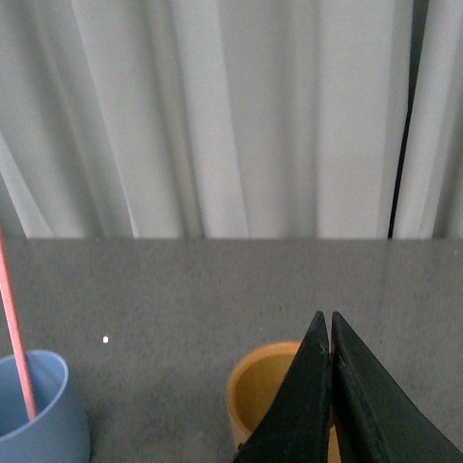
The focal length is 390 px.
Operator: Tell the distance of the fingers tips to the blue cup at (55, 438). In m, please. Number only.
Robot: 0.277
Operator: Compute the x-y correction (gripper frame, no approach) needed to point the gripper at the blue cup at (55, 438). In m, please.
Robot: left 0.175; down 0.195
